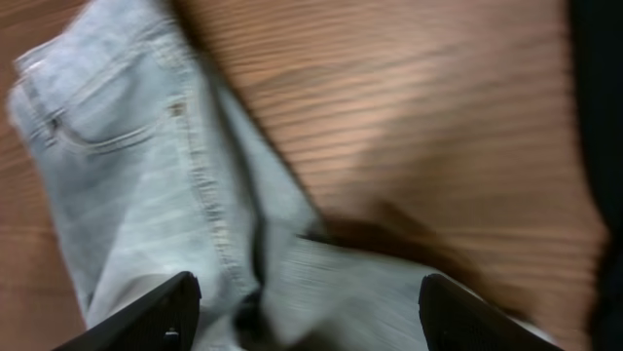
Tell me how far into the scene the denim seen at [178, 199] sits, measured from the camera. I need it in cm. Roughly 22.8 centimeters.
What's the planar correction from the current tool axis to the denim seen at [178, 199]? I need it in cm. 9.5 centimeters left, then 4.0 centimeters down.
